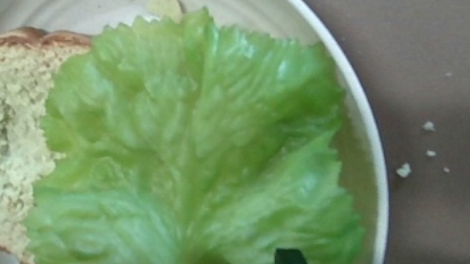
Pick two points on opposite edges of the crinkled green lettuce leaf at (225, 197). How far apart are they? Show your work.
True size ≈ 10.0 cm
Edges: (27, 226), (337, 181)
Apparent size = √((337 - 27)² + (226 - 181)²) = 313 px
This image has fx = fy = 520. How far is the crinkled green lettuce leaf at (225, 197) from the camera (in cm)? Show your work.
Depth = focal length × true size / apparent size = 520 × 10.0 / 313 = 16.6 cm
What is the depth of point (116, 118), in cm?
16.9
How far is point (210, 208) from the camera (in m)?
0.157
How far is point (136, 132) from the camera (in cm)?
16.6
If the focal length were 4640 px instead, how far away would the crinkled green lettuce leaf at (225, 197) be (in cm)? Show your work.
Depth = focal length × true size / apparent size = 4640 × 10.0 / 313 = 148.2 cm
